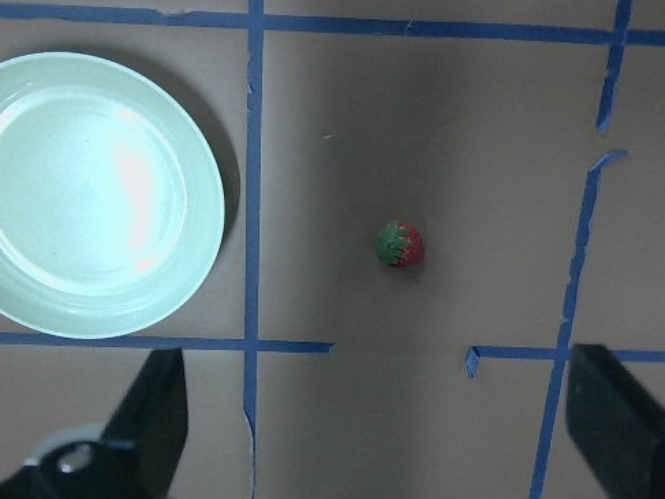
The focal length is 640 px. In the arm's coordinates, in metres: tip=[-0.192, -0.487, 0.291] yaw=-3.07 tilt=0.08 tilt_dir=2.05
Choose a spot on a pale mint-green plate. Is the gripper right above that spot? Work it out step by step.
Pale mint-green plate: at (74, 197)
Spot straight below the gripper: (340, 145)
Offset right in the image ≈ -0.185 m
Offset up in the image ≈ -0.032 m
Image right, in the arm's axes = (cos(yaw), sin(yaw)) = (cos(-3.07), sin(-3.07)) = (-0.997, -0.072)
Image up, in the arm's axes = (-sin(yaw), cos(yaw)) = (0.072, -0.997)
Move = offset right × image right + offset up × image up = -0.185 × (-0.997, -0.072) + (-0.032) × (0.072, -0.997) = (0.182, 0.045) m
Goal = tip + move = (-0.192, -0.487) + (0.182, 0.045) = (-0.010, -0.442) m
Length of the move = √(0.182² + 0.045²) = 0.187 m
Lined up (within 0.02 m)? 0.187 ≥ 0.02, so no
